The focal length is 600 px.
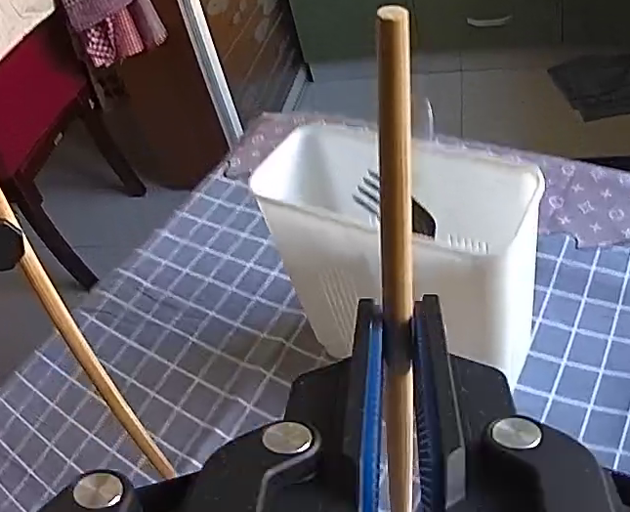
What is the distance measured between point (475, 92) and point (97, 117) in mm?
1177

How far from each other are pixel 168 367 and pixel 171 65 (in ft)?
3.840

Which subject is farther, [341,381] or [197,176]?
[197,176]

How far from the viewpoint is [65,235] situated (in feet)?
5.803

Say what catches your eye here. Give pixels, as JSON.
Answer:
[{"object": "black fork", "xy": [424, 219]}]

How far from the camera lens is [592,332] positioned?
14.80 inches

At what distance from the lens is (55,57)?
140.7 centimetres

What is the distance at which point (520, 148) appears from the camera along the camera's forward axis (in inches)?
62.87

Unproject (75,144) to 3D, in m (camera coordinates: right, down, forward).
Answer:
(-0.921, -0.398, 2.143)

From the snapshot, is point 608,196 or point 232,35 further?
point 232,35

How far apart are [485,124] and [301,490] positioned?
1750mm

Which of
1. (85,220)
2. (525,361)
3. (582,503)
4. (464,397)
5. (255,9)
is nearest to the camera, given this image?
(582,503)

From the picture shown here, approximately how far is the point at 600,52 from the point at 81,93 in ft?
5.378

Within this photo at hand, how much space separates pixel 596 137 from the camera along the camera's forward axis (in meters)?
1.539

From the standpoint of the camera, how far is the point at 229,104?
1465 millimetres

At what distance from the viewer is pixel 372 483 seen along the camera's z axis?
0.080m

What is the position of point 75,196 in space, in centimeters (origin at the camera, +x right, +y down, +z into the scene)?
(-81.0, -17.8, 191.4)

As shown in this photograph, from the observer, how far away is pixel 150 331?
1.566ft
